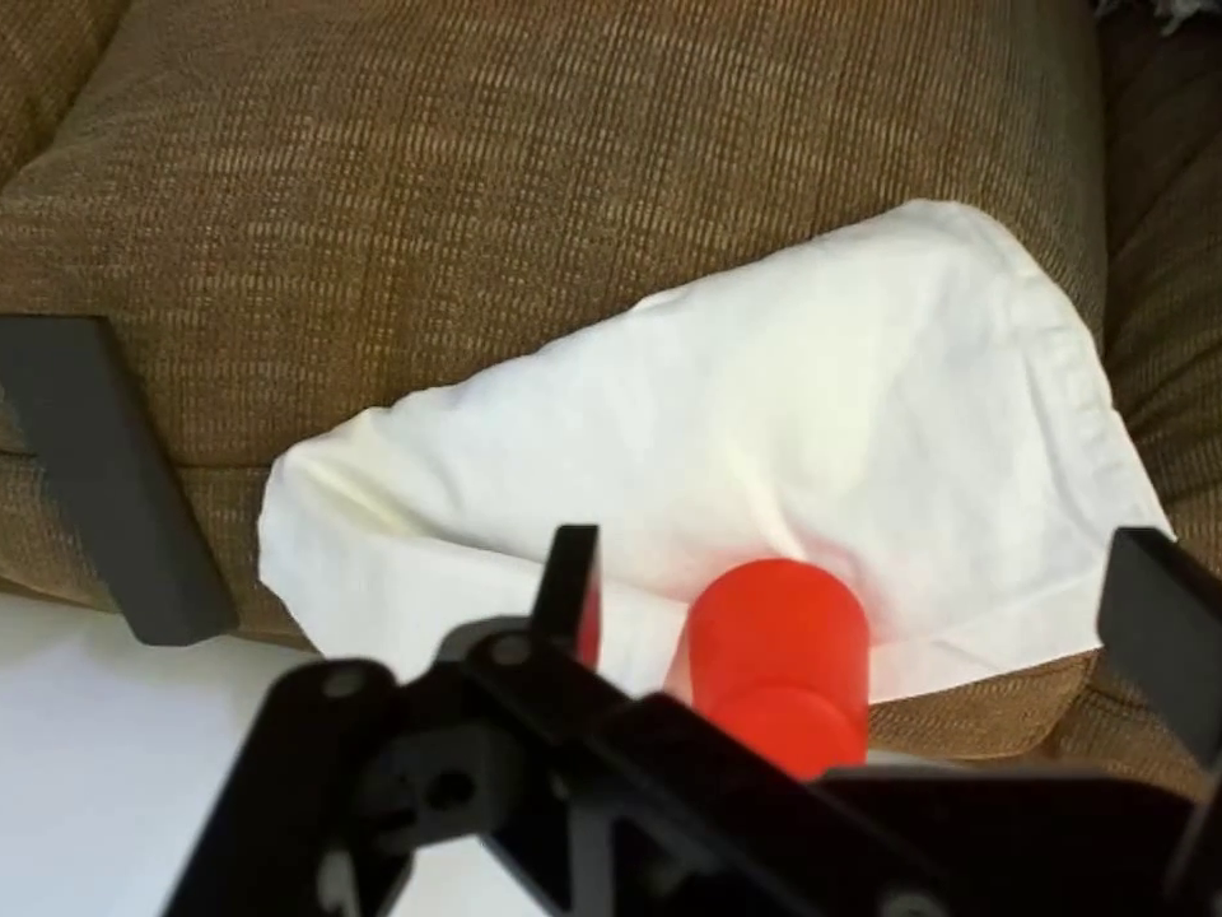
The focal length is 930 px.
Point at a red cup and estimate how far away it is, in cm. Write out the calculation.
Position in the image: (779, 637)
Edges: (682, 665), (868, 671)
Span in pixels = √((868 − 682)² + (671 − 665)²) = 186 px
Real span ≈ 7.1 cm
Distance from the camera = focal length × real span ÷ span in pixels = 930 × 7.1 ÷ 186 = 35.5 cm
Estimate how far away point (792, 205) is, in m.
0.385
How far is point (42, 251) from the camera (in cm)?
37.4
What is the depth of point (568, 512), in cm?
37.2
